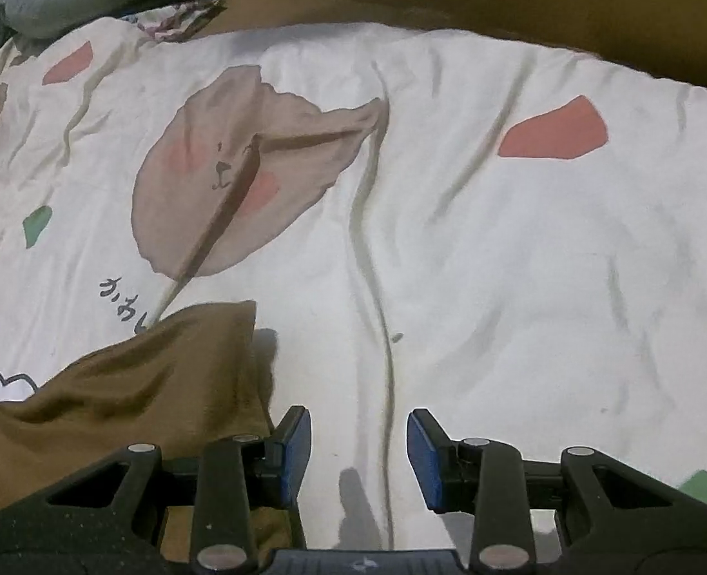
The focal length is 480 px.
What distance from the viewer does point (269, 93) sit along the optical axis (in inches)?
14.15

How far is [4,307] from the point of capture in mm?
340

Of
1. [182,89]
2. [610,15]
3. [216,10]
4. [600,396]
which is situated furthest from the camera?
[216,10]

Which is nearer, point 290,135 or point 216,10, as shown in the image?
point 290,135

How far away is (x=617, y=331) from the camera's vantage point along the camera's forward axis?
20.1 centimetres

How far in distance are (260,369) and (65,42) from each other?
0.56 meters

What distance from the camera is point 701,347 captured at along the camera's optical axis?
0.18 metres

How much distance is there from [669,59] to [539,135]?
0.487 ft

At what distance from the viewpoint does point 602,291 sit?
0.700 feet

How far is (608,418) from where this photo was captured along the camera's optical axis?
183 millimetres

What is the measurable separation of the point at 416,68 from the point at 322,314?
0.705ft

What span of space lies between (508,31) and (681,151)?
0.21 metres

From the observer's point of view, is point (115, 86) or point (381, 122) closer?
point (381, 122)

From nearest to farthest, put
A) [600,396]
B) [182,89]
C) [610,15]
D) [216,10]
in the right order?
[600,396]
[610,15]
[182,89]
[216,10]

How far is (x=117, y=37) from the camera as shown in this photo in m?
0.49

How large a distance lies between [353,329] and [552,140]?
0.565 feet

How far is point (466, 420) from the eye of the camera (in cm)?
20.1

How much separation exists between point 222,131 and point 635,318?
305 millimetres

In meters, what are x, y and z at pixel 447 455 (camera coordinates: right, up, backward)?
(0.020, -0.036, -0.098)

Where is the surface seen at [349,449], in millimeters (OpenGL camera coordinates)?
(-2, -73, -207)

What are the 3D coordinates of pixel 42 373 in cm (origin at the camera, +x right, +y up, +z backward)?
(-22.0, -5.8, -28.4)

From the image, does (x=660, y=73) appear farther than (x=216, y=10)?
No

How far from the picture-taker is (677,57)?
0.27 m
